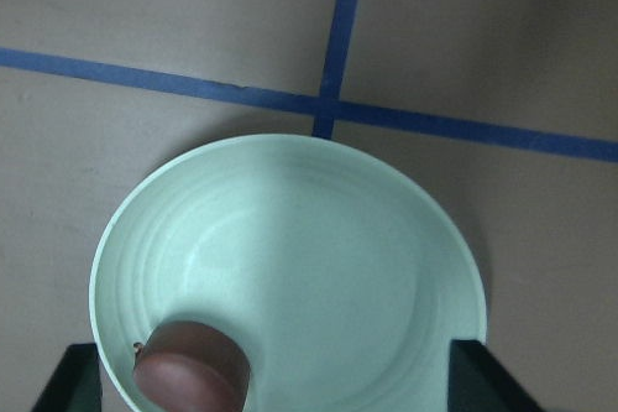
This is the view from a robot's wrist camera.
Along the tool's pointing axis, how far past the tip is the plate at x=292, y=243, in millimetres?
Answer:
141 millimetres.
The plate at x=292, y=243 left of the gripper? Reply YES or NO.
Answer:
NO.
